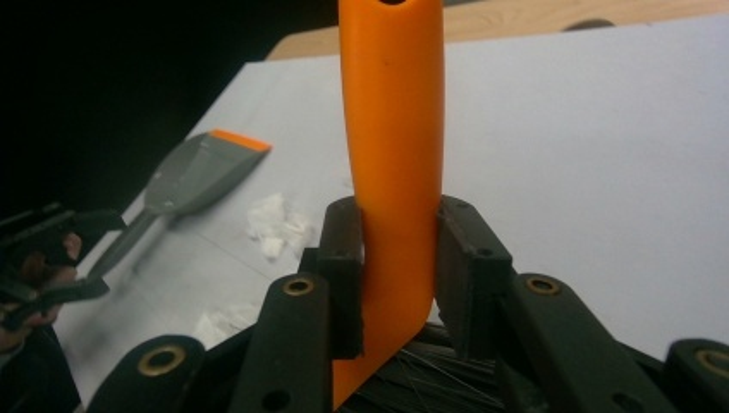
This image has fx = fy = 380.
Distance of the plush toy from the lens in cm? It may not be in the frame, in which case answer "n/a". n/a
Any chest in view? no
How much distance separates the camera from the dustpan in cm? It may not be in the frame, in which case answer "n/a". The dustpan appears at a camera distance of 52.3 centimetres.
